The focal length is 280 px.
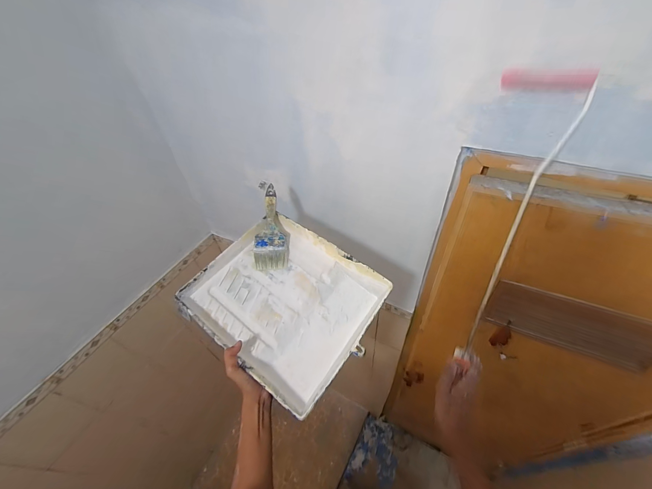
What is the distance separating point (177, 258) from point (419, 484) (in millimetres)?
2107

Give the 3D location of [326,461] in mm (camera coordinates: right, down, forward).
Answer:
(4, 1448, 1852)

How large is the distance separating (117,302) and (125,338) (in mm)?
148

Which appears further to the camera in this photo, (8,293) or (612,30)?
(8,293)

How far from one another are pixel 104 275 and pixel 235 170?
0.626 m

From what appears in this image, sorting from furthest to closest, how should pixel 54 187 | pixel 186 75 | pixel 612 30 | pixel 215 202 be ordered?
1. pixel 215 202
2. pixel 186 75
3. pixel 54 187
4. pixel 612 30

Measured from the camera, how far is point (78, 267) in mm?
762

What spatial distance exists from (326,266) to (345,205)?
209 mm

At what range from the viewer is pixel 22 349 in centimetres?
70.8

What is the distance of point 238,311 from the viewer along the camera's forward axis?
571 mm

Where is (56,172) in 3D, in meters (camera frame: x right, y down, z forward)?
(-0.542, -0.146, 0.559)

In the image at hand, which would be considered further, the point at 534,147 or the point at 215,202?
the point at 215,202

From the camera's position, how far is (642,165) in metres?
0.405

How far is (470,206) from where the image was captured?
1.812ft

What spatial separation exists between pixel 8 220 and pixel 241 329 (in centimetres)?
44.1

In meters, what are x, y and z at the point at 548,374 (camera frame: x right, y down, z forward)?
(0.673, 0.392, 0.840)

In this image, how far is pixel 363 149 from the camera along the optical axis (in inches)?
24.96

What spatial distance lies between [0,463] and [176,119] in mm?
1160

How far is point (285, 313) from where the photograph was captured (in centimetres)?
57.1

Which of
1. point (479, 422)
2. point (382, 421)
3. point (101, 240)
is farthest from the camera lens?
point (382, 421)

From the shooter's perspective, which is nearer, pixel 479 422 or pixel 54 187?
pixel 54 187

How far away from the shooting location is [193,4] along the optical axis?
885mm

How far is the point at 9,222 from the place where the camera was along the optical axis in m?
0.484
